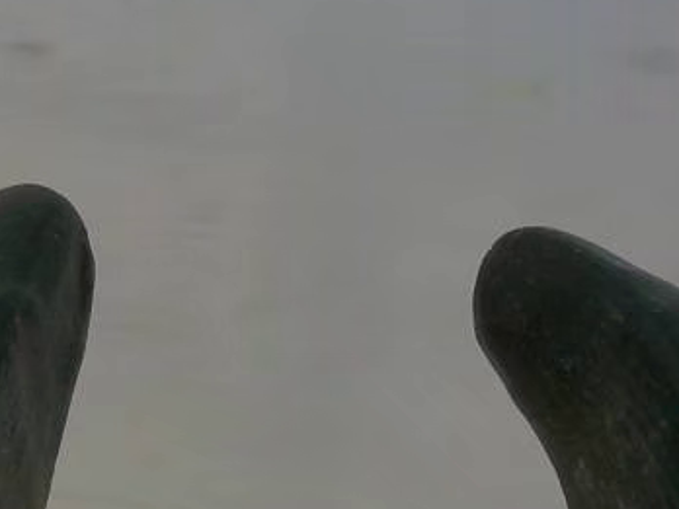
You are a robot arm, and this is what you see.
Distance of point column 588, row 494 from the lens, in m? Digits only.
0.083
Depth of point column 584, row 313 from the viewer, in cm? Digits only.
8.4
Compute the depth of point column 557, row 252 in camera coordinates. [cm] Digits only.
9.5
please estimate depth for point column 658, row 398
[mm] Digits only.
72
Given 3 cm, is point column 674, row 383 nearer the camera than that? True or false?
false
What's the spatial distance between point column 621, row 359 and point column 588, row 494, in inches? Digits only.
0.6
